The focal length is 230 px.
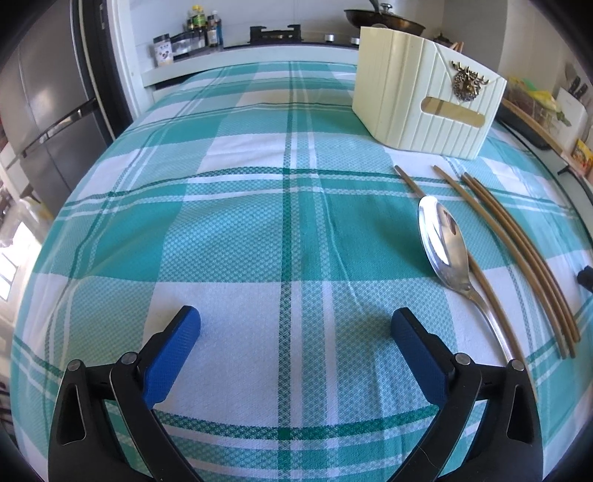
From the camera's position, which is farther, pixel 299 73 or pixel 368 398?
pixel 299 73

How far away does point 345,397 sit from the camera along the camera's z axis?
3.45 inches

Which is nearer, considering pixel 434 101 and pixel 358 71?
pixel 434 101

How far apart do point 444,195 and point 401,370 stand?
0.504 feet

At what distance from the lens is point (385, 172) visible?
0.600 ft

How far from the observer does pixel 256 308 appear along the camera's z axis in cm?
11.3

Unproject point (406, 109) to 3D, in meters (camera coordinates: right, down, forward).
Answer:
(0.106, -0.128, 0.169)

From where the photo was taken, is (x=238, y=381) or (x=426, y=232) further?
(x=426, y=232)

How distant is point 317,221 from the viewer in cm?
14.8

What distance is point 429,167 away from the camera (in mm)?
191

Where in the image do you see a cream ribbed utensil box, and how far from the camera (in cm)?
(418, 99), 15.8 cm

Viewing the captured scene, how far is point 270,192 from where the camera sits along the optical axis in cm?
16.4

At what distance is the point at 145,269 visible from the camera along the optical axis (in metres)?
0.12

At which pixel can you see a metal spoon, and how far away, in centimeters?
(444, 244), 11.7 centimeters

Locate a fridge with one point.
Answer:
[48,111]

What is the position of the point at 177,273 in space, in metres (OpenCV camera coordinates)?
(-0.070, 0.017, 0.124)

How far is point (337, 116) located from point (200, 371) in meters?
0.29

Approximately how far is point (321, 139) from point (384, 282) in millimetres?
156

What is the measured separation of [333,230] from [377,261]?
0.03 meters

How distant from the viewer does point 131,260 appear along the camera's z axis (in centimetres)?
12.8
